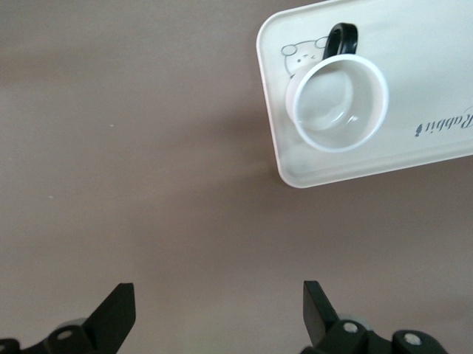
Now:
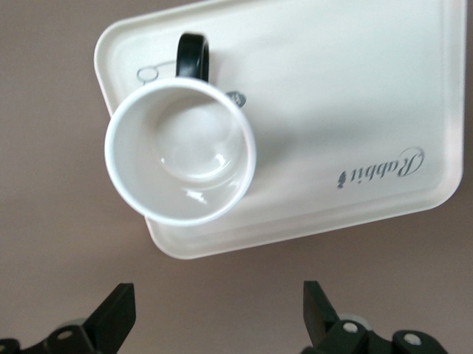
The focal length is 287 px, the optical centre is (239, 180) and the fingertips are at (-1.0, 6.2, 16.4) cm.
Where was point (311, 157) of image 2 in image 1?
[399, 112]
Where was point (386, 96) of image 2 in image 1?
[460, 65]
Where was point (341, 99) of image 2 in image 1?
[426, 69]
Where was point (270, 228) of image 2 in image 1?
[361, 167]
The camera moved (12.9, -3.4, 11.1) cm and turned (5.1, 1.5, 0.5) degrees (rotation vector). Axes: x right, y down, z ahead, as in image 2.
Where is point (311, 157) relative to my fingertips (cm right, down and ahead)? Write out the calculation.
In image 1: (399, 112)
Lens distortion: small
With the camera's turn undone = (399, 112) rotated by (-5.1, -1.5, -0.5) degrees = (386, 138)
Parallax in x = 386 - 311 = 75 px
Pixels from centre = 386 - 239 = 147 px
Depth = (focal length × move right - pixels from centre × move ahead) / parallax = (287 × 12.9 - 147 × 11.1) / 75 = (3702.3 - 1631.7) / 75 = 2070.6 / 75 = 27.6 cm
Right of the camera = (x - centre x) × depth / focal length = (311 - 239) × 27.6 / 287 = 6.9 cm
Down from the camera = (y - centre y) × depth / focal length = (157 - 180) × 27.6 / 287 = -2.2 cm
From the fingertips = (right, down, depth) - fingertips = (6.9, -2.2, 27.6) - (-1.0, 6.2, 16.4) = (7.9, -8.4, 11.2) cm
Would closing now pinch that exact spot? no
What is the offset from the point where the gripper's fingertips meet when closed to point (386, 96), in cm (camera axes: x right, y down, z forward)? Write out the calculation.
In image 1: (460, 65)
Lens distortion: small
With the camera's turn undone = (460, 65) rotated by (-5.1, -1.5, -0.5) degrees = (441, 94)
Parallax in x = 441 - 386 = 55 px
Pixels from centre = 441 - 239 = 202 px
Depth = (focal length × move right - pixels from centre × move ahead) / parallax = (287 × 12.9 - 202 × 11.1) / 55 = (3702.3 - 2242.2) / 55 = 1460.1 / 55 = 26.5 cm
Right of the camera = (x - centre x) × depth / focal length = (386 - 239) × 26.5 / 287 = 13.6 cm
Down from the camera = (y - centre y) × depth / focal length = (96 - 180) × 26.5 / 287 = -7.8 cm
From the fingertips = (right, down, depth) - fingertips = (13.6, -7.8, 26.5) - (-1.0, 6.2, 16.4) = (14.6, -14.0, 10.1) cm
Would closing now pinch that exact spot? no
